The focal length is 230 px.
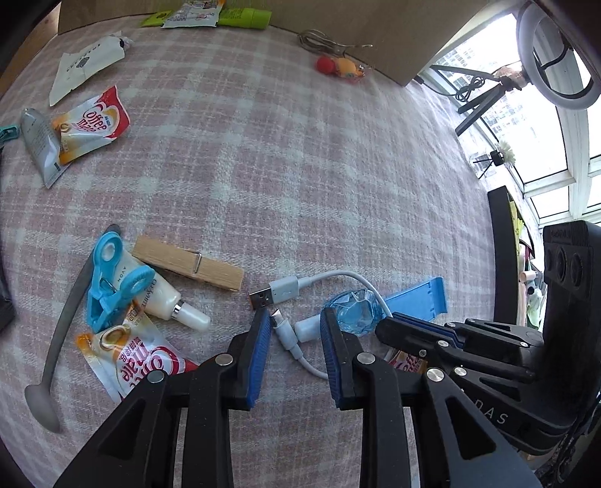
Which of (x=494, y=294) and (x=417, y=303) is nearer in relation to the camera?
(x=417, y=303)

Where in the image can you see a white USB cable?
[290,290]

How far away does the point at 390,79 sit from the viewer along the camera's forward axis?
24.3 centimetres

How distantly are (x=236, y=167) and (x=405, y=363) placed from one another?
0.590 feet

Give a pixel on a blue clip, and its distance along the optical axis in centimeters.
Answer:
(109,285), 8.5 centimeters

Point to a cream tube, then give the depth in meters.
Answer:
[165,301], 0.097 meters

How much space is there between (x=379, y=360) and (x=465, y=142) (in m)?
0.477

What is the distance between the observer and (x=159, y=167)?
11.3cm

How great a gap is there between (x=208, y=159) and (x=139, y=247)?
0.221 feet

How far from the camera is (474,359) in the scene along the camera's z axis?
84 mm

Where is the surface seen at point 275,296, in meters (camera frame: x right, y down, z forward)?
(-0.012, 0.023, 0.127)

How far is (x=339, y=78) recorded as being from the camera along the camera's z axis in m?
0.193

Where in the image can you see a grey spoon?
(60, 338)

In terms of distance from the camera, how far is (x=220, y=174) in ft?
0.417

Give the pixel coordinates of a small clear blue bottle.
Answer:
[352,313]

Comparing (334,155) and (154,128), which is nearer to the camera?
(154,128)

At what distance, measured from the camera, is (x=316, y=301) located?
0.459 ft

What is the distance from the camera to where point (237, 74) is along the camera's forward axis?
14.3cm

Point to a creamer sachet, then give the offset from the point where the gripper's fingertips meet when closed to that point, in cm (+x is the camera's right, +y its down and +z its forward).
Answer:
[135, 360], offset (-7.9, 1.7, -4.7)

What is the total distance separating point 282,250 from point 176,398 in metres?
0.099

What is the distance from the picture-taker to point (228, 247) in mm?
125

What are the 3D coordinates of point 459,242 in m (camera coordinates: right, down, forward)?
(0.200, -0.015, 0.231)

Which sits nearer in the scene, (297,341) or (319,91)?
(297,341)
